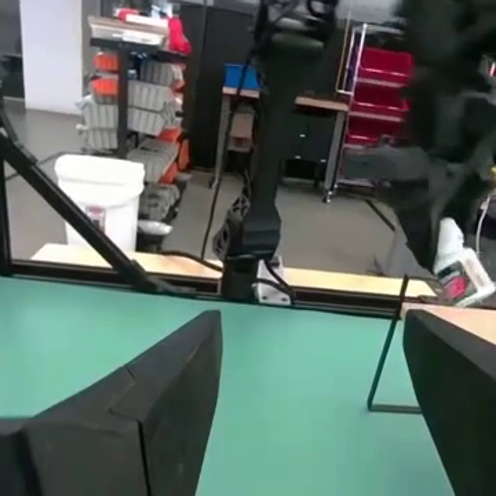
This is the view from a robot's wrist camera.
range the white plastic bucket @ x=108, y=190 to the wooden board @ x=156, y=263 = 168.3 cm
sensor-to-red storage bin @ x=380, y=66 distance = 414.4 cm
